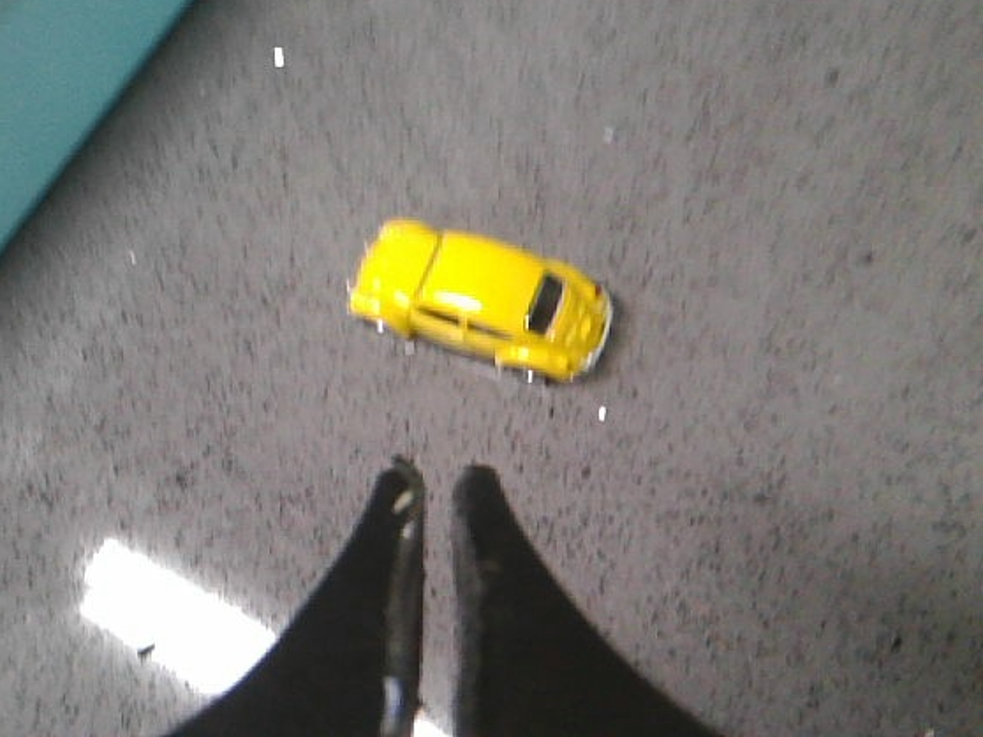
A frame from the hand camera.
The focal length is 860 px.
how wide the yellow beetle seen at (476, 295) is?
Approximately 4.6 cm
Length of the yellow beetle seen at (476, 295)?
Approximately 10.5 cm
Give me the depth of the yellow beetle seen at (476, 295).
Approximately 33.3 cm
